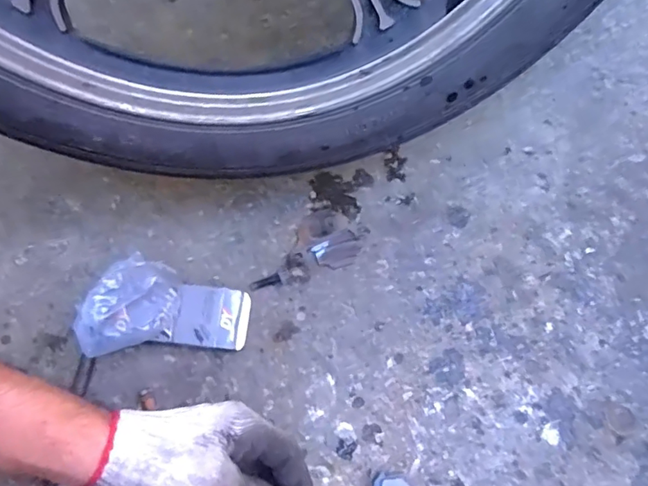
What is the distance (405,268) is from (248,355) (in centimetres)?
17.3

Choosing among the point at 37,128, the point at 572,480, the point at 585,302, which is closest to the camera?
the point at 37,128

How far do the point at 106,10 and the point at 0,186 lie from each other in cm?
25.0

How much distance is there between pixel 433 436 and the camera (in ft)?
1.44

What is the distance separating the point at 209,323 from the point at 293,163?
0.549ft

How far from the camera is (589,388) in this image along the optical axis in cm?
44.8

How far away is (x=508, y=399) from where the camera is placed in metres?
0.45

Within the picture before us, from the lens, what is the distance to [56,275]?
513 millimetres

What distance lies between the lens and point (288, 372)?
1.531ft

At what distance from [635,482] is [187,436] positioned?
1.240ft

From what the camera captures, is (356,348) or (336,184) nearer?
(356,348)

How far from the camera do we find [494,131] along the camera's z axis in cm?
53.8

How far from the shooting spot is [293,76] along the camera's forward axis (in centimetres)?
39.2

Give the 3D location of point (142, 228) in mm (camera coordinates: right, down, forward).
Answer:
(-188, -15, 523)

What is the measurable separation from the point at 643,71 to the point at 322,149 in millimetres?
397

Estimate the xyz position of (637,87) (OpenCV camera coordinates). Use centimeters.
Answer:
(34.1, -16.9, 54.4)

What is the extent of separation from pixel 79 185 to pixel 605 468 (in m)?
0.58

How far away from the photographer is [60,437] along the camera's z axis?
11.06 inches

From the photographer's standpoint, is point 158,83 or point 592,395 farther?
point 592,395

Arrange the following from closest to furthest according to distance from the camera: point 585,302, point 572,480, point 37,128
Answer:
point 37,128 < point 572,480 < point 585,302

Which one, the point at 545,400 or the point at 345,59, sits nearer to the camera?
the point at 345,59

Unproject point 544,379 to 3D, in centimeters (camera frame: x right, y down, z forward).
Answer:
(20.1, 12.4, 45.1)

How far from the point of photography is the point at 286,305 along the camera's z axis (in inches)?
19.20
